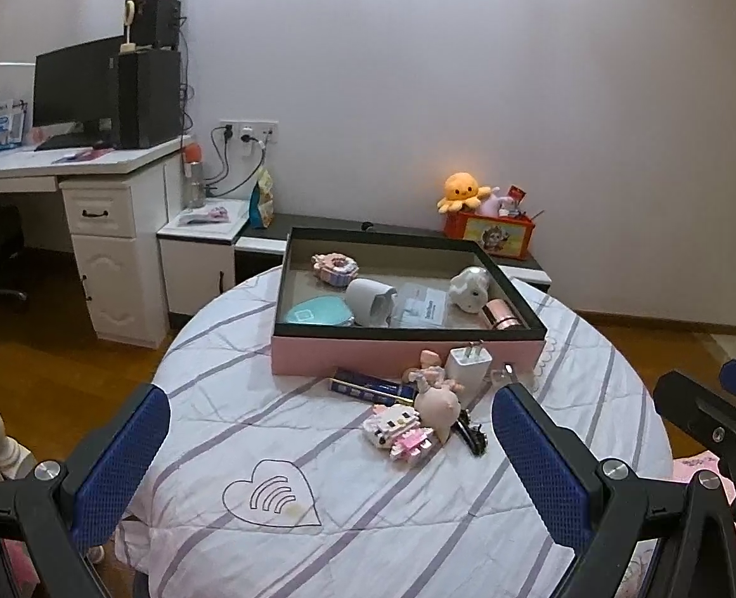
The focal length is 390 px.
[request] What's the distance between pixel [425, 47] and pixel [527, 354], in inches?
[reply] 53.6
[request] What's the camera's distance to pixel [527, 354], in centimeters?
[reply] 39.4
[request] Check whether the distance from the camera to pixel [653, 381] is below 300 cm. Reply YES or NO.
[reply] YES
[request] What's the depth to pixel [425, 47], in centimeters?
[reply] 128.6
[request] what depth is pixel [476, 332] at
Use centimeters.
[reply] 37.1
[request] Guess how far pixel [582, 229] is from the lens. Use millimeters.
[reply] 1666
